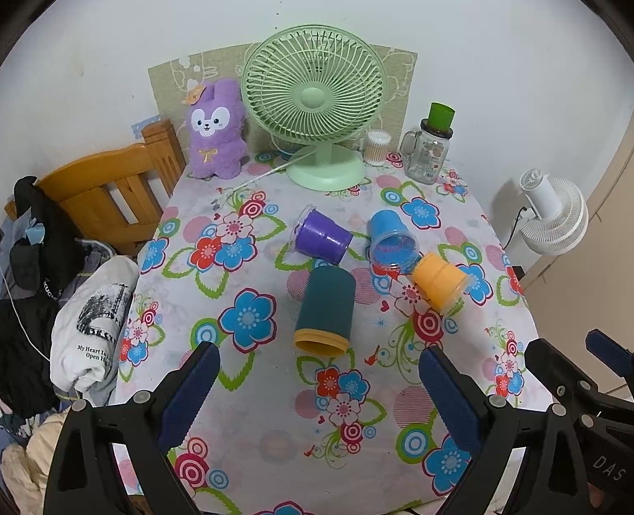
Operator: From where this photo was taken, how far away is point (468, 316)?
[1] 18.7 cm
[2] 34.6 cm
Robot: 2
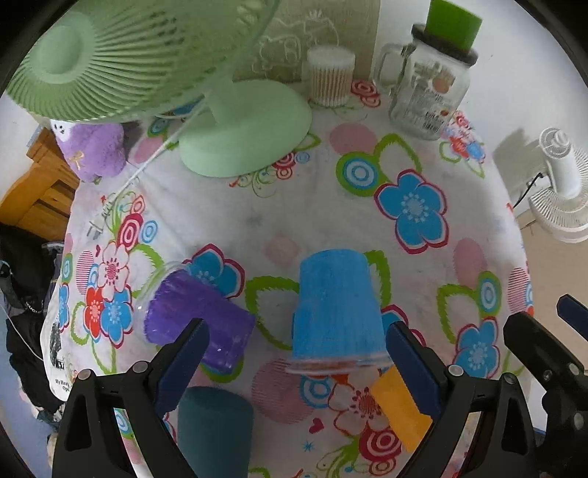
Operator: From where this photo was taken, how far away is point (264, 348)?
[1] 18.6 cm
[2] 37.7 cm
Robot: 1
